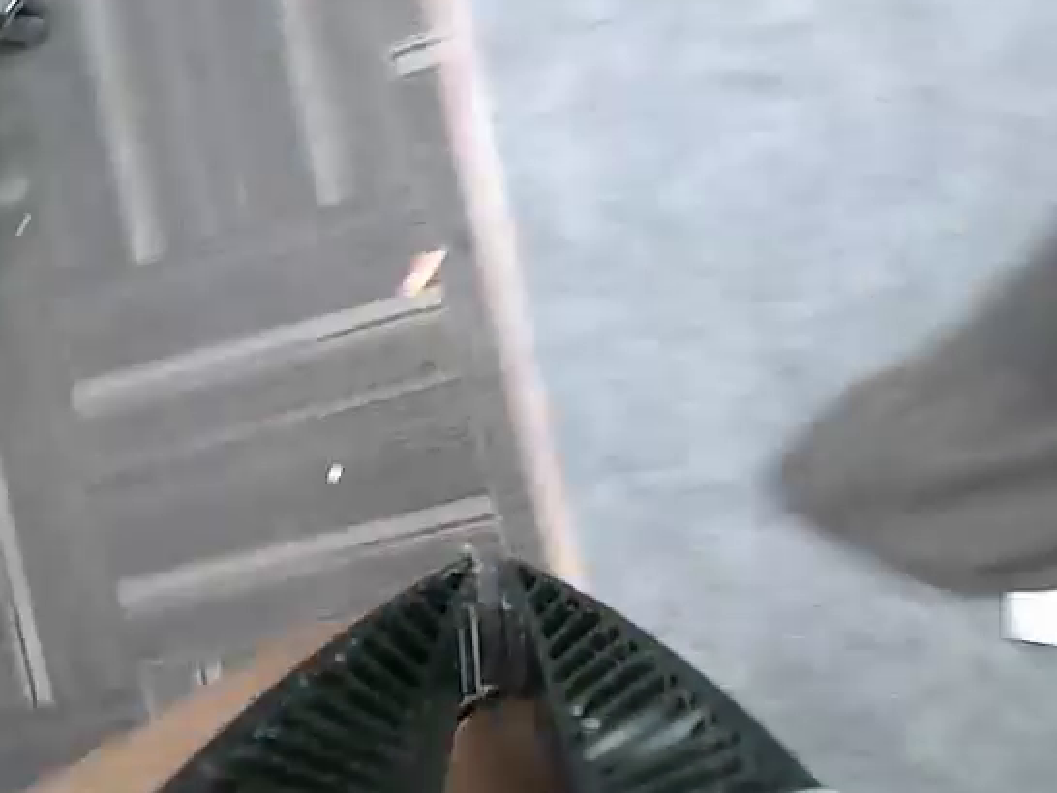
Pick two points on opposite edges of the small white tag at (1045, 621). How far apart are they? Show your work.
Physical size ~ 1.3 cm
Endpoints: (1043, 645), (1049, 591)
Size in the image = sqrt((1049 - 1043)**2 + (645 - 591)**2) = 54 px
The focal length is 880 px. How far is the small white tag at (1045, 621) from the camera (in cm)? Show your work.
Depth = focal length * physical size / size in the image = 880 * 1.3 / 54 = 21.2 cm
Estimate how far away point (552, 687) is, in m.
0.098
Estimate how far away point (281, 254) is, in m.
0.238
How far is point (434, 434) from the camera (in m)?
0.235
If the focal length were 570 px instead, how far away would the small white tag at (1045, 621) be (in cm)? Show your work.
Depth = focal length * physical size / size in the image = 570 * 1.3 / 54 = 13.7 cm
